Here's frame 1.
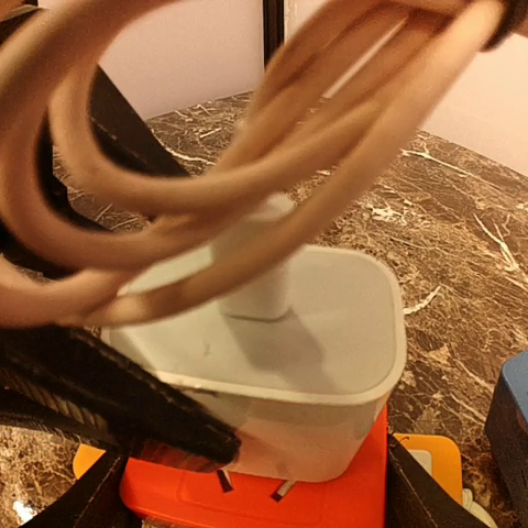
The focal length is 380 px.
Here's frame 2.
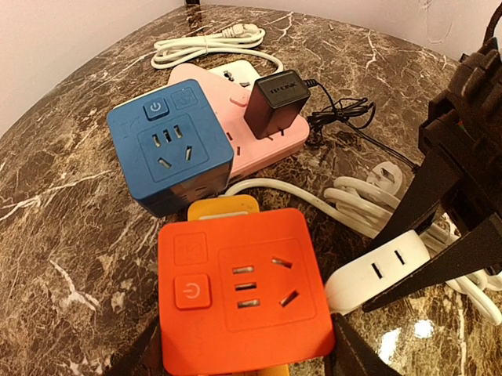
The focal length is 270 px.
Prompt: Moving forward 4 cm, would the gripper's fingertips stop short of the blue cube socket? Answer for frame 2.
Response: Yep

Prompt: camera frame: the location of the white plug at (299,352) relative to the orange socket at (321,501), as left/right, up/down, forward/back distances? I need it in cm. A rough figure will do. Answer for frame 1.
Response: left 1, then up 4, then back 2

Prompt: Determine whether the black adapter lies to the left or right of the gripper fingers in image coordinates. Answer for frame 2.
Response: right

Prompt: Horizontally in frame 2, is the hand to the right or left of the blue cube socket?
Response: right

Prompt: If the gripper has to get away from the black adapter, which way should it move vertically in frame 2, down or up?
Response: down

